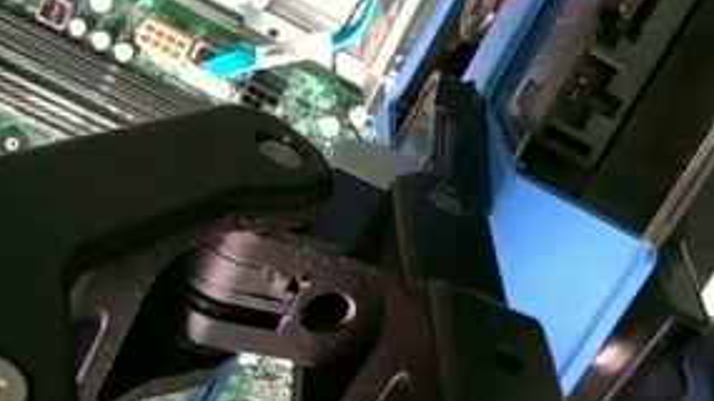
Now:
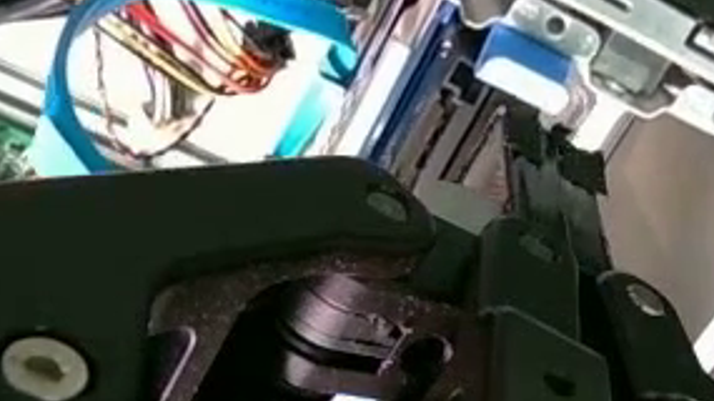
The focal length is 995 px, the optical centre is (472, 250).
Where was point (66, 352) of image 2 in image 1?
on the gripper
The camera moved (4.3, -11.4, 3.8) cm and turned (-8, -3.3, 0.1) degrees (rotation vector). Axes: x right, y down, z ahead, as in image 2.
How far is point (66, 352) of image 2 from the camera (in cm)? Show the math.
Match in image 1: it moves with the camera, so can't triangulate
Depth by eye ≈ 7.2 cm
